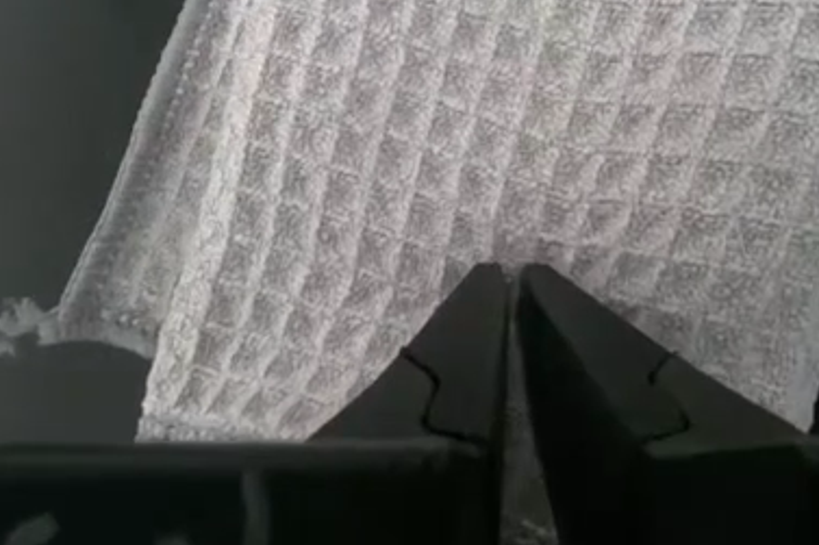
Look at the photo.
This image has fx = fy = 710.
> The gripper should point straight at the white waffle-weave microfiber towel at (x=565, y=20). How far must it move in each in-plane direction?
right 0.8 cm; up 4.0 cm
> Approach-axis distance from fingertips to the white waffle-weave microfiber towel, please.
2.0 cm
